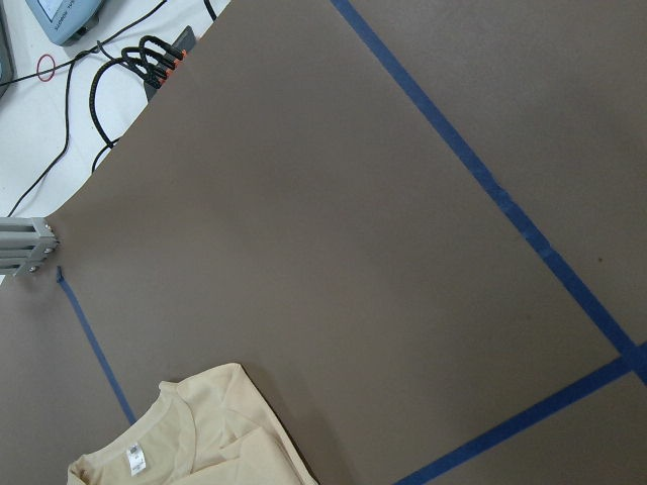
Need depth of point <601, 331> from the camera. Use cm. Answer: 28.4 cm
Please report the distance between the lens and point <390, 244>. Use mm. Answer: 345 mm
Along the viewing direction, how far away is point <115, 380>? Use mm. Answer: 475 mm
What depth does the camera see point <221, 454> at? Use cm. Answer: 40.5 cm
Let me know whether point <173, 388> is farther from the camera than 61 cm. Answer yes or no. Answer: No
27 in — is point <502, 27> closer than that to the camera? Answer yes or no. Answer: Yes
